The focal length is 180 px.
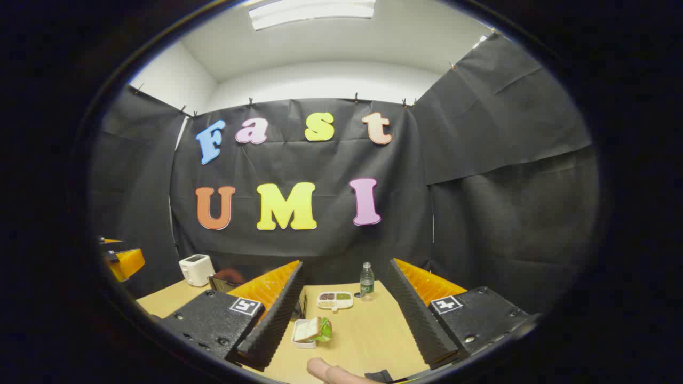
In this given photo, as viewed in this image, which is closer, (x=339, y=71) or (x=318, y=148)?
(x=318, y=148)

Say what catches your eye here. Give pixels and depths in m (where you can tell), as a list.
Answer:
- white divided dish (334,300): 0.640 m
- food (315,329)

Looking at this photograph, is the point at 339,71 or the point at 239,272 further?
the point at 339,71

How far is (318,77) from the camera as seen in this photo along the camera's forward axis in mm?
1210

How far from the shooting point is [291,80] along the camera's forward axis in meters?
1.13

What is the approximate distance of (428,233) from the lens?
1.03 m

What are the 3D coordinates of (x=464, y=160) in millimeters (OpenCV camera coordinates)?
(640, -210, 726)

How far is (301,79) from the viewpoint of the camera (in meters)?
1.16

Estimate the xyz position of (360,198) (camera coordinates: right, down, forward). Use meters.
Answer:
(0.105, 0.016, 1.019)

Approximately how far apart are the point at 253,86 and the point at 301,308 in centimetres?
170.4

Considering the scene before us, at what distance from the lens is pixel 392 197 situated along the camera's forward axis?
1.07 metres

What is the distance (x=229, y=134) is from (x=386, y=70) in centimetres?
161.8

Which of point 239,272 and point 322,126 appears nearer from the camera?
point 239,272

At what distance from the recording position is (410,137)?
1.15 metres

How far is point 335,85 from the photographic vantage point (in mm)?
1214

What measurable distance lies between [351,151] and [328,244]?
2.177 ft

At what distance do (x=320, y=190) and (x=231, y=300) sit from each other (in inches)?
37.76

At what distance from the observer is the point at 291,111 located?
1.07m
